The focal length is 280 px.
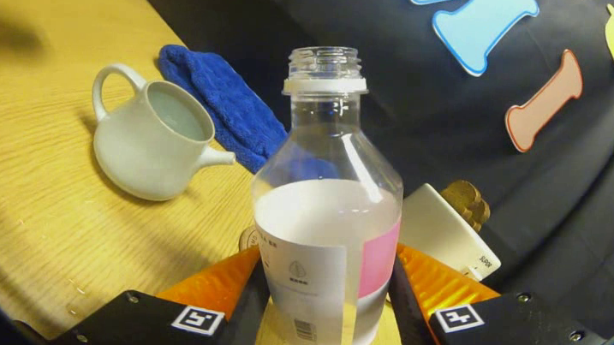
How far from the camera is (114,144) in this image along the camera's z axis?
0.15m

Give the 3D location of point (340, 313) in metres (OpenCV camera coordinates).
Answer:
(0.013, 0.071, 0.105)

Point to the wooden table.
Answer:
(8, 104)

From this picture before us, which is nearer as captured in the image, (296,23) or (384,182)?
(384,182)

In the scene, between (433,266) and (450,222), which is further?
(450,222)

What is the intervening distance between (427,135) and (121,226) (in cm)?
46.4

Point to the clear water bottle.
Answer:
[324, 215]

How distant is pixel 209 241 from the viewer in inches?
8.89

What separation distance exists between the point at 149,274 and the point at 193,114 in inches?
5.63

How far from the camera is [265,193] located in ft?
0.32

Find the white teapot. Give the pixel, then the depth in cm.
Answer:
(153, 138), 15.2 cm

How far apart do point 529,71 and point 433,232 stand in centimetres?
43.1

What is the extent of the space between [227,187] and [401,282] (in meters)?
0.23

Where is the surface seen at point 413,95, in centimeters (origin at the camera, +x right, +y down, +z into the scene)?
(17.6, -14.0, 41.1)

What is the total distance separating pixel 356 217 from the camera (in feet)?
0.29

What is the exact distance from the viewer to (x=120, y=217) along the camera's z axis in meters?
0.17

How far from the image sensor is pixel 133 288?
137 millimetres

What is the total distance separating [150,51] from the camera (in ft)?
1.08

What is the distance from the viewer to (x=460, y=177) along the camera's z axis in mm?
489

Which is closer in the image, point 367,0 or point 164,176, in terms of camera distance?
point 164,176
